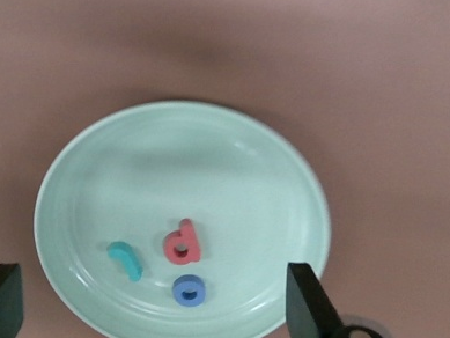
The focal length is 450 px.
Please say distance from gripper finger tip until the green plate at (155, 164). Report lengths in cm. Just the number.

15

